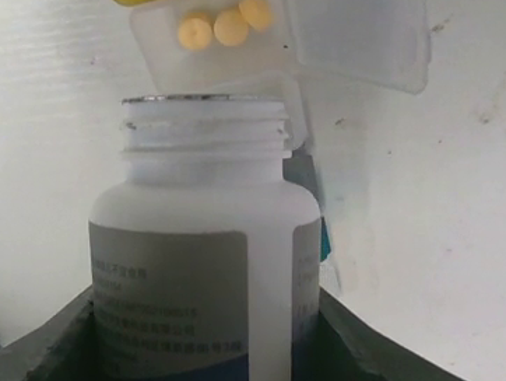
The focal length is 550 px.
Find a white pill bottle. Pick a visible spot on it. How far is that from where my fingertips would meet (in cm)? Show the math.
Where the fingertips would meet: at (209, 294), depth ~ 14.9 cm
White pill bottle: at (207, 243), depth ~ 9.7 cm
Forward = object depth - fingertip depth = 9.7 - 14.9 = -5.2 cm
Right of the fingertips ~ 0.0 cm
Down from the fingertips ~ -1.5 cm
Straight-line distance = sqrt(forward**2 + right**2 + down**2) = sqrt((-5.2)**2 + 0.0**2 + (-1.5)**2) = 5.4 cm
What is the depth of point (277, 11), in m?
0.161
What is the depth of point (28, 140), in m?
0.199
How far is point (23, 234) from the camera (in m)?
0.237
